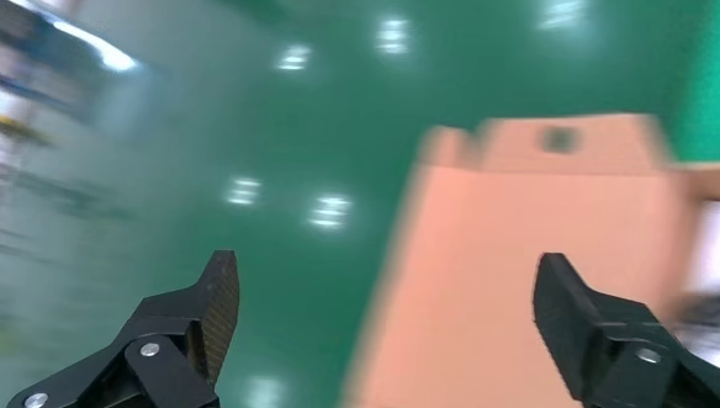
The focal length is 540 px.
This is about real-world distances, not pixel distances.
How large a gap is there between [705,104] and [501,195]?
161mm

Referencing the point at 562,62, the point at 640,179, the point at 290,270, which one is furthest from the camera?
the point at 290,270

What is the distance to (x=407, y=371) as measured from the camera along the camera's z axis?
0.456 metres

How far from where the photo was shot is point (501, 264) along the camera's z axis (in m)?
0.434

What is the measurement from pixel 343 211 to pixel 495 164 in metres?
0.198

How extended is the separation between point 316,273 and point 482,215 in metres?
0.219

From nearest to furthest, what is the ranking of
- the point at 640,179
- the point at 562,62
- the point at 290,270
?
the point at 640,179 < the point at 562,62 < the point at 290,270

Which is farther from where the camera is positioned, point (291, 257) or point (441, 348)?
point (291, 257)

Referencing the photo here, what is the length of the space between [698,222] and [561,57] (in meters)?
0.199

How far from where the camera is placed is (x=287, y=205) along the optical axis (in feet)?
2.231

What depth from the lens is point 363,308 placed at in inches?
21.37

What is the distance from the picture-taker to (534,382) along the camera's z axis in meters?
0.382

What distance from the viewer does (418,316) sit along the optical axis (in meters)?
0.467

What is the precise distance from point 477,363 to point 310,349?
215mm

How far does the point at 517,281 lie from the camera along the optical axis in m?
0.420

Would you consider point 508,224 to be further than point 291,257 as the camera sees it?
No

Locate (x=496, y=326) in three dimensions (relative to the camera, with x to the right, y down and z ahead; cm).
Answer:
(10.8, 9.7, 41.9)

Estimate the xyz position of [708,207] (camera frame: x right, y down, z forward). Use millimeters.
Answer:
(242, 3, 372)

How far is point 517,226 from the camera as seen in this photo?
17.26 inches

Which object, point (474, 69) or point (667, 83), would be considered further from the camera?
point (474, 69)

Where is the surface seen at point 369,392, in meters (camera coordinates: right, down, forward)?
(0.008, 0.169, 0.469)

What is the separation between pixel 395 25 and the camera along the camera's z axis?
67.4 cm
